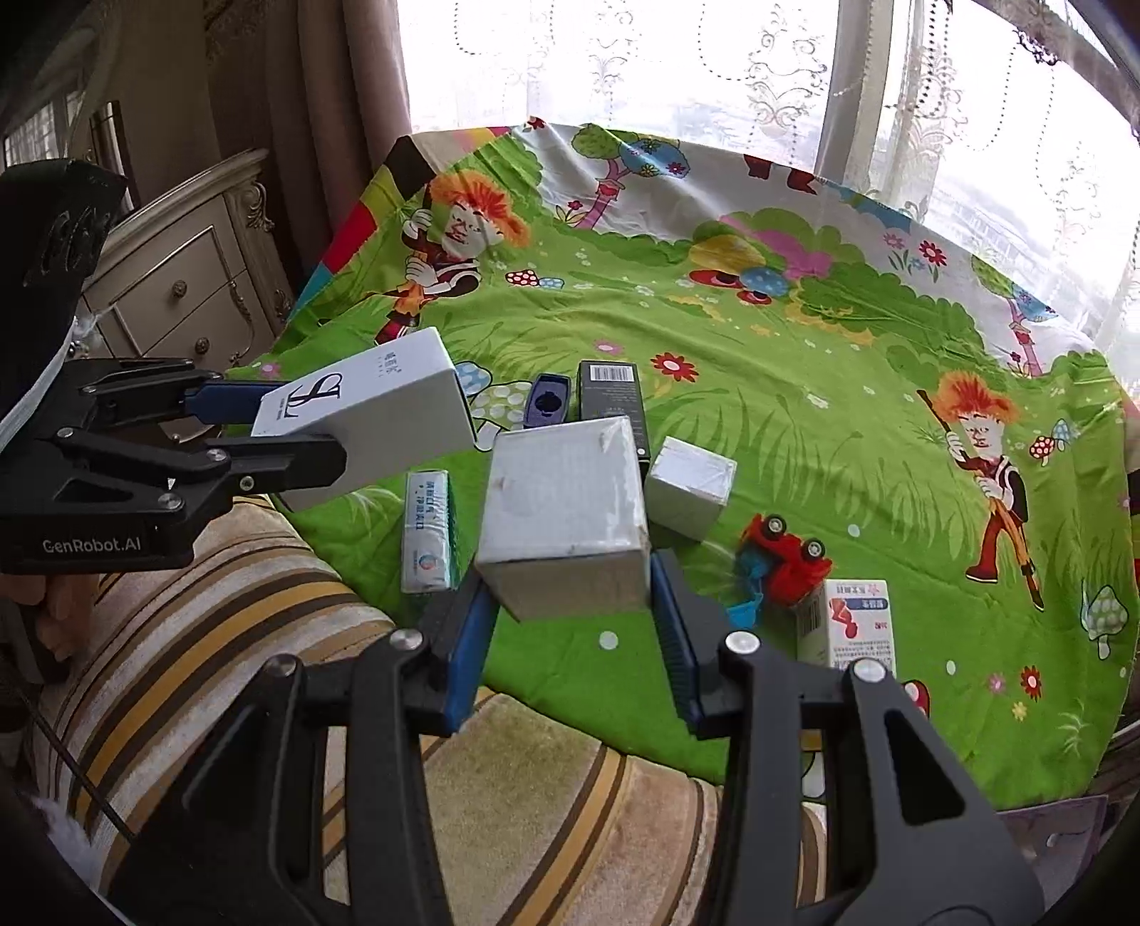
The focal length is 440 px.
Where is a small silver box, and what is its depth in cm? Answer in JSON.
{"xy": [688, 487], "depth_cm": 22.2}
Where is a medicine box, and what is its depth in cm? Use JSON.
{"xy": [856, 622], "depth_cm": 16.8}
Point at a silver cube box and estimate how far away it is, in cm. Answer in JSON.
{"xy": [562, 513], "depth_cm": 10.1}
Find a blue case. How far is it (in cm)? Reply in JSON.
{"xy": [544, 402], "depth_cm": 29.0}
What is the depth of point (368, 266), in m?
0.375
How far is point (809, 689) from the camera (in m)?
0.063
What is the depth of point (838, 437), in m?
0.302
